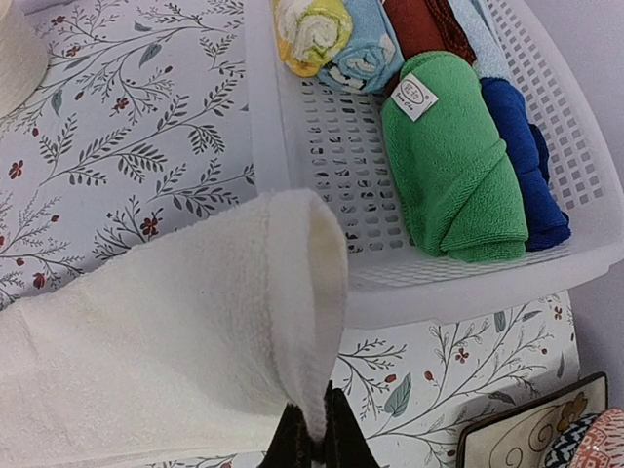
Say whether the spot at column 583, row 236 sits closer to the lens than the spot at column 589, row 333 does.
yep
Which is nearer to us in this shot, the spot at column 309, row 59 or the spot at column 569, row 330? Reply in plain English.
Depth-wise, of the spot at column 309, row 59 and the spot at column 569, row 330, the nearer is the spot at column 309, row 59.
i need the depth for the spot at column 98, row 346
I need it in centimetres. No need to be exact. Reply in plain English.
In camera coordinates, the spot at column 98, row 346 has a depth of 16 cm.
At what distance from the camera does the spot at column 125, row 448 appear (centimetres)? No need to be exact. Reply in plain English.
The photo places the spot at column 125, row 448 at a depth of 16 cm.
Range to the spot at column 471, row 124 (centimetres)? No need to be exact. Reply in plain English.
The estimated depth of the spot at column 471, row 124 from the camera is 19 cm.
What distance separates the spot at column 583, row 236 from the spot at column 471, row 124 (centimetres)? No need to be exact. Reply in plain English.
Measured in 3D, the distance from the spot at column 583, row 236 to the spot at column 471, row 124 is 13 cm.
